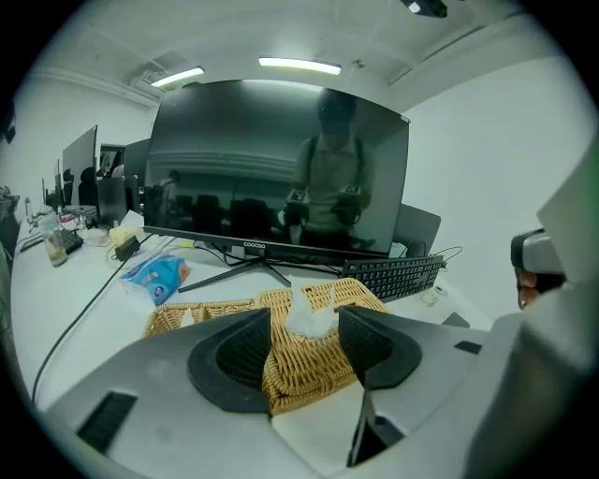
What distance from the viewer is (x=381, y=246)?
0.308 meters

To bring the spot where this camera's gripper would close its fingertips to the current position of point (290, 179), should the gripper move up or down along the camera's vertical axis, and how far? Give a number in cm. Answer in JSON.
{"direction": "up", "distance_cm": 16.7}

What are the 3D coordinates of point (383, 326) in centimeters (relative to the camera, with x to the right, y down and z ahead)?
(3.7, 4.1, 5.4)

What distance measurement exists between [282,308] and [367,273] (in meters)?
0.190

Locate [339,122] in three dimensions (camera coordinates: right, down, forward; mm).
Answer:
(74, -234, 231)

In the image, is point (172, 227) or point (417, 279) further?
point (417, 279)

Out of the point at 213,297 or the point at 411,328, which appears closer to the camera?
the point at 411,328

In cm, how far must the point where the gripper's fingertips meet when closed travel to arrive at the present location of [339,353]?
7.1

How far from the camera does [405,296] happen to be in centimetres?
35.0

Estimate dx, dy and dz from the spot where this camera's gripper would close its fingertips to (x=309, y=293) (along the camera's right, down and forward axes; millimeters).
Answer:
(2, 27, 89)

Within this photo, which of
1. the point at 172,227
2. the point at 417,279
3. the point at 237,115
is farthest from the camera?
the point at 417,279

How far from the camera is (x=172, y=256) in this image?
0.911 ft

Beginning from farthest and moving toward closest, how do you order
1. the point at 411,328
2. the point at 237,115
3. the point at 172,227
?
the point at 172,227 → the point at 237,115 → the point at 411,328

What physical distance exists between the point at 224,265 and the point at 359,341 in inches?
15.64

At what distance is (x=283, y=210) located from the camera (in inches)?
10.67

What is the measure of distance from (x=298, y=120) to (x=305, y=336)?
1.137ft

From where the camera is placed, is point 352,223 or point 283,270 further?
point 283,270

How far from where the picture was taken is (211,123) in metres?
0.210

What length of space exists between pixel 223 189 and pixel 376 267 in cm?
35.1

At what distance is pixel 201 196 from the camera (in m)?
0.248

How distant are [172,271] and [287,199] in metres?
0.307

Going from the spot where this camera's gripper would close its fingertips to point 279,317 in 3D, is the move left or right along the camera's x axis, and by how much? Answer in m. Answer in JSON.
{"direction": "left", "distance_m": 0.035}

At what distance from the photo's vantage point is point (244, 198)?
0.848ft

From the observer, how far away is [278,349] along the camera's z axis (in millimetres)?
117

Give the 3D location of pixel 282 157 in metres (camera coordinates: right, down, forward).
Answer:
(-0.038, -0.153, 0.244)

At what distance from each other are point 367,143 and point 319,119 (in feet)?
0.358

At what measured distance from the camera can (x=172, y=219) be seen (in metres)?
0.252
